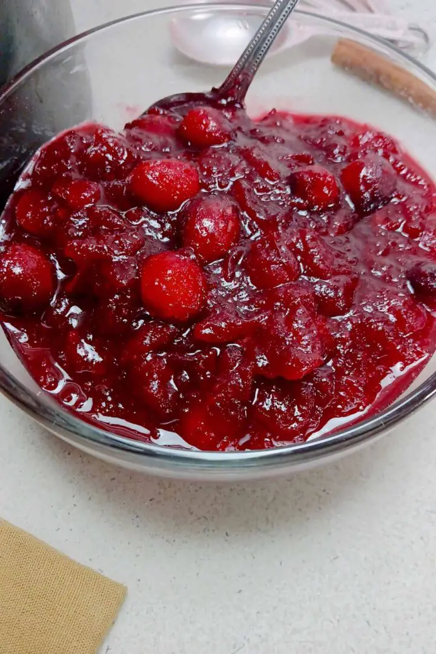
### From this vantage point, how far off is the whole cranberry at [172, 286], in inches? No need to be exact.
9

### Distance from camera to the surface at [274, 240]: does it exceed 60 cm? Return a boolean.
false

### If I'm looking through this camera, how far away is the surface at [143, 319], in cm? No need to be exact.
24

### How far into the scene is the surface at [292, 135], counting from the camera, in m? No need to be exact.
0.29

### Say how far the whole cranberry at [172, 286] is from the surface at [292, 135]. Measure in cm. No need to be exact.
8

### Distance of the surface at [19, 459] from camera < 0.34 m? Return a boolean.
true

